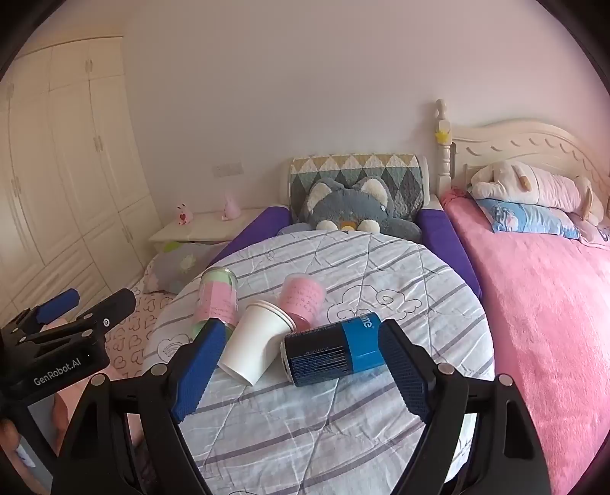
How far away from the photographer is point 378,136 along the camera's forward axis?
1.053 meters

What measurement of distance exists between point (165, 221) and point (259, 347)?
209.8cm

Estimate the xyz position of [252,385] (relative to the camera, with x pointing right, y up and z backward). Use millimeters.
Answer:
(-58, -152, -255)

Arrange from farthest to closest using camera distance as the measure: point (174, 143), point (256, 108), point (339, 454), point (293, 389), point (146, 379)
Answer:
point (174, 143), point (256, 108), point (293, 389), point (339, 454), point (146, 379)

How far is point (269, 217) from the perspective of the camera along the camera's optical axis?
1.087 meters

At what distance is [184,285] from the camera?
112.8cm

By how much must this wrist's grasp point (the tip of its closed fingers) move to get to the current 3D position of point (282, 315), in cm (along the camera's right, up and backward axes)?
(-2.3, -2.9, -14.9)

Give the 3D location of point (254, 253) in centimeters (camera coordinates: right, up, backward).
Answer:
(-10.4, 1.8, -53.1)

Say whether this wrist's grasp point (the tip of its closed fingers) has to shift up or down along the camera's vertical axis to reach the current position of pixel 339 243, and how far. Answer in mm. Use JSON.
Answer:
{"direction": "up", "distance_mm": 76}

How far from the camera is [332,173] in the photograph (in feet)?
3.553

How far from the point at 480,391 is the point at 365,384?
0.657 feet

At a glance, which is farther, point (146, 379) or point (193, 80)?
point (193, 80)

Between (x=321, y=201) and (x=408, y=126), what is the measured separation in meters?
0.627

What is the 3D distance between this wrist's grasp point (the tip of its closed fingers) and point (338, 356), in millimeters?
119

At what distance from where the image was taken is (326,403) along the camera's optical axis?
8.85 inches

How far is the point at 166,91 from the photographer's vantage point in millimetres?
1200

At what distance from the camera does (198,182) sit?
5.171 feet

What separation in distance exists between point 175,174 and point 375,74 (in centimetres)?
157.7

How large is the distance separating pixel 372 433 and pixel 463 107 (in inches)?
53.77

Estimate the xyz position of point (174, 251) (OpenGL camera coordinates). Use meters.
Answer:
(-0.747, 0.060, -1.260)

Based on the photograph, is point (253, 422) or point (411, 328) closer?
point (253, 422)

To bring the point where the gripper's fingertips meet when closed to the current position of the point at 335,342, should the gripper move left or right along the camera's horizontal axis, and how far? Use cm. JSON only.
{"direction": "right", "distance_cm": 3.5}

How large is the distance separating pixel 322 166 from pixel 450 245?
72.2 centimetres

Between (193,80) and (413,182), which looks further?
(193,80)

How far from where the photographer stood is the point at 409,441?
16.3 centimetres

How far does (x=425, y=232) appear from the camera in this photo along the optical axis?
794 millimetres

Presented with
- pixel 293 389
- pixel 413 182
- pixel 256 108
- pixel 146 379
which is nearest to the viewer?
pixel 146 379
